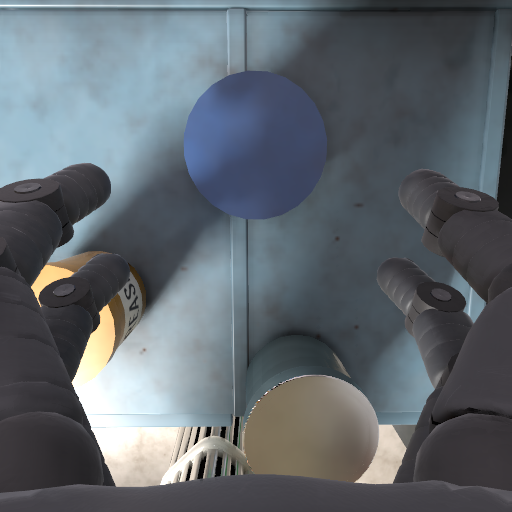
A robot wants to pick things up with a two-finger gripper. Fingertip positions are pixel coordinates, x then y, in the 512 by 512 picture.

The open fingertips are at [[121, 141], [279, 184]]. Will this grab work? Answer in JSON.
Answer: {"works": false, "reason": "finger_hits_object"}

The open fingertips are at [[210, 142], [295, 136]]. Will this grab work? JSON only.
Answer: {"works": false, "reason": "too_narrow"}

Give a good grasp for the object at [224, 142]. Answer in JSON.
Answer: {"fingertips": [[174, 147], [335, 160]]}

